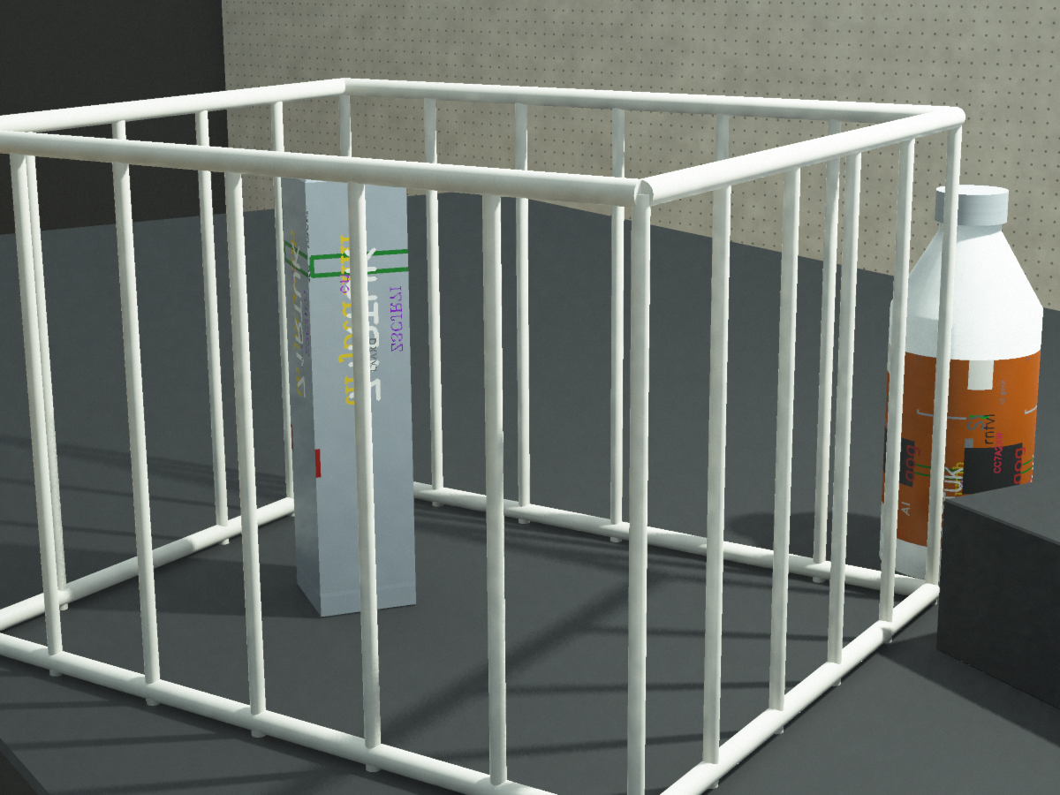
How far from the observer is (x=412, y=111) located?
4.31 m

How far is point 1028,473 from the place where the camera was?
0.78 metres

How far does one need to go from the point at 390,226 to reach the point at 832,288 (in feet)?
0.60

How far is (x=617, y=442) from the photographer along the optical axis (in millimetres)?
825

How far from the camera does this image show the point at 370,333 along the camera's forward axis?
2.377 ft

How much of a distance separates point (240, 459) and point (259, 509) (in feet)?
0.82

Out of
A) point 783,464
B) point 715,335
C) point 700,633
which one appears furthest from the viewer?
point 700,633

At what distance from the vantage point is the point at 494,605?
56.5 cm

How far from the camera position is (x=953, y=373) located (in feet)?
2.49

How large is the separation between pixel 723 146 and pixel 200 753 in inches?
13.01

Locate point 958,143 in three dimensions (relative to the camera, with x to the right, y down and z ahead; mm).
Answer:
(167, -99, 709)

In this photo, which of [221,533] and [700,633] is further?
[221,533]

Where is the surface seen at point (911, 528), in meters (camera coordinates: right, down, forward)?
(0.165, 0.057, 0.785)

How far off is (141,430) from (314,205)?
0.12 meters

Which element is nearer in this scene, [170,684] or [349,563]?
[170,684]

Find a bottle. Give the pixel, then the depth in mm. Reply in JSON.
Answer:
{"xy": [976, 371], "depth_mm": 757}

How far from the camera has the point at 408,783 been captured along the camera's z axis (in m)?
0.60

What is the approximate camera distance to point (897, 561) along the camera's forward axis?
795 millimetres
